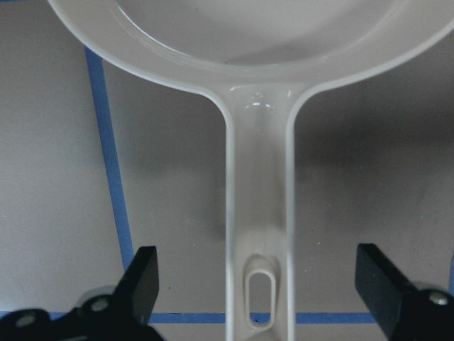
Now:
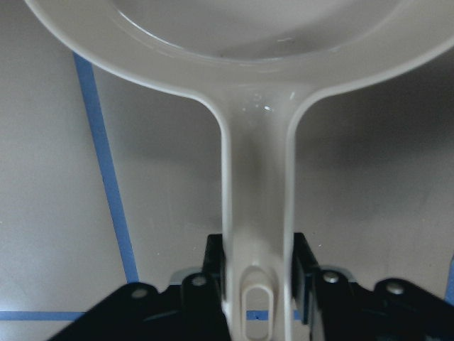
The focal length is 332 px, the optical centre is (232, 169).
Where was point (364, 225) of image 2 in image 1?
[362, 223]
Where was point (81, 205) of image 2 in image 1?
[84, 199]
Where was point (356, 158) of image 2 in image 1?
[353, 154]
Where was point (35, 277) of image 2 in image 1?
[35, 274]
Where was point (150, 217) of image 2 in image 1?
[150, 212]
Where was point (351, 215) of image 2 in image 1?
[349, 212]
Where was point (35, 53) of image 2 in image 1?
[49, 50]
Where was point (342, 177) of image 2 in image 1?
[339, 174]
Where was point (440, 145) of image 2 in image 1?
[434, 141]
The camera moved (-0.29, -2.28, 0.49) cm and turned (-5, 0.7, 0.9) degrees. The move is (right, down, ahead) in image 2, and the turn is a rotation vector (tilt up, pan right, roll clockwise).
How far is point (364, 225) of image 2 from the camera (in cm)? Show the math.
Match in image 1: (362, 223)
Lens distortion: small
With the camera's turn undone = (362, 223) rotated by (5, -0.7, -0.9) degrees = (357, 191)
Shift in y = 191 − 225 = -34 px
Pixels from centre = 191 − 169 = 22 px
Depth = (focal length × move down − pixels from centre × move ahead) / shift = (332 × (-2.28) − 22 × 0.49) / (-34) = (-756.96 − 10.78) / (-34) = -767.74 / (-34) = 22.6 cm
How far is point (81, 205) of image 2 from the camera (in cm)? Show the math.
Match in image 1: (84, 199)
Lens distortion: small
With the camera's turn undone = (84, 199) rotated by (5, -0.7, -0.9) degrees = (80, 172)
Shift in y = 172 − 205 = -33 px
Pixels from centre = 172 − 169 = 3 px
Depth = (focal length × move down − pixels from centre × move ahead) / shift = (332 × (-2.28) − 3 × 0.49) / (-33) = (-756.96 − 1.47) / (-33) = -758.43 / (-33) = 23.0 cm
